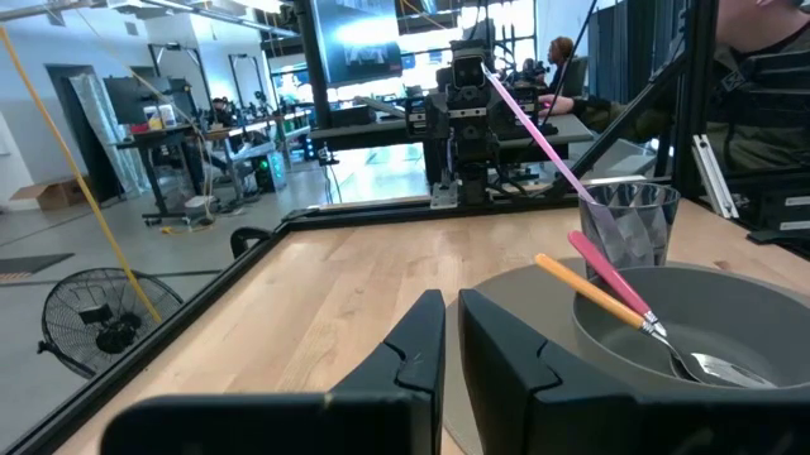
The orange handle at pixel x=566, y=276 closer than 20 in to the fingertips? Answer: Yes.
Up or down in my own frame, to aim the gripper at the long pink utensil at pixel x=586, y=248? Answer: Move down.
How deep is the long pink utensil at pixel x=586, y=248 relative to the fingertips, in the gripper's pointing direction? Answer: Around 249 mm to go.
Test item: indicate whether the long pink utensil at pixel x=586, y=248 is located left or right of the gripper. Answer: Going by the photo, right.
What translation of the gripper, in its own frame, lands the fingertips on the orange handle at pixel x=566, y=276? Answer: It's 122 mm right, 97 mm down and 216 mm forward in the gripper's frame.
